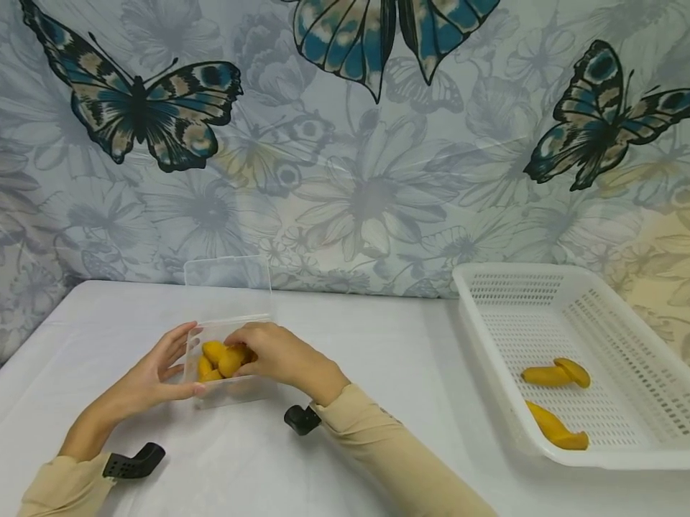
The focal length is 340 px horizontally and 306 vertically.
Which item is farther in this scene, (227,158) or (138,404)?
(227,158)

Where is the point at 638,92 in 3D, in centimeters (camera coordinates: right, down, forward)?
(35.6, -22.5, 42.5)

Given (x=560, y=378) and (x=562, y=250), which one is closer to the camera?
(x=560, y=378)

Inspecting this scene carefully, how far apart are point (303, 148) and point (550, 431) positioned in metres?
0.524

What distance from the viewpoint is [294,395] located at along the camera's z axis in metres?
0.486

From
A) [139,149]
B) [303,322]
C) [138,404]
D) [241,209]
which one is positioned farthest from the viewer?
[303,322]

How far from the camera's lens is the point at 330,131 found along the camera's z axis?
1.372 feet

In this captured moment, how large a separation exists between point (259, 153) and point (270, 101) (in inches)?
3.08

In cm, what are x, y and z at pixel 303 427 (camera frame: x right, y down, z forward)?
(-4.8, 21.8, 38.8)

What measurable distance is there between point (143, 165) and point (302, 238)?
0.254 meters

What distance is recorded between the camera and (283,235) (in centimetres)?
54.2

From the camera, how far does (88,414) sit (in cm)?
36.5

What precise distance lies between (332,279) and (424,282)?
166mm

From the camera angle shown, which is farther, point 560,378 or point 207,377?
point 560,378

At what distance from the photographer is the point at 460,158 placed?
44.3 centimetres

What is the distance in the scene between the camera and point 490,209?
1.687 feet

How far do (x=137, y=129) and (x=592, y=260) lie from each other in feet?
2.596

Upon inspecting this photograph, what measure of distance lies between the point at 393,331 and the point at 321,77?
450 mm

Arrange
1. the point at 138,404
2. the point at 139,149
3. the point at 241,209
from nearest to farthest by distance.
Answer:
the point at 138,404 → the point at 139,149 → the point at 241,209

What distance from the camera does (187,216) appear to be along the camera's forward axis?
0.545 m

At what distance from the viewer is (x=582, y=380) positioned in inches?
20.37

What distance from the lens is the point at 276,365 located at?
0.394m

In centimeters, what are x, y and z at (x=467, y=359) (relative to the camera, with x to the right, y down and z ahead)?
(20.3, 18.8, 57.2)
